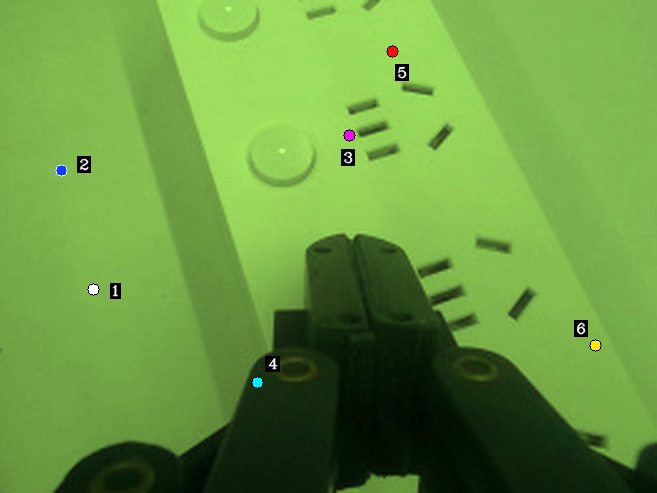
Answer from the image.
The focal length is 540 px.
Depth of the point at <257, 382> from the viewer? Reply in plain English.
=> Somewhere near 2.5 in.
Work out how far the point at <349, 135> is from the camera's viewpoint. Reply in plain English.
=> The camera is 5.0 in from the point at <349, 135>.
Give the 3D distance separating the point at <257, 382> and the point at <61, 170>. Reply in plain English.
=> 4.7 in
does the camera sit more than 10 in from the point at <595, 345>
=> No
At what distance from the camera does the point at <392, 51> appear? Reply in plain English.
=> The point at <392, 51> sits about 5.4 in away.
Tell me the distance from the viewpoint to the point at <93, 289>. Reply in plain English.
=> It's 5.6 in away.
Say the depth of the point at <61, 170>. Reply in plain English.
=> Roughly 6.1 in from the viewpoint.
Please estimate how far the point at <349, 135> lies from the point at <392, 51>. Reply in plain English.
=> 1.1 in or so.
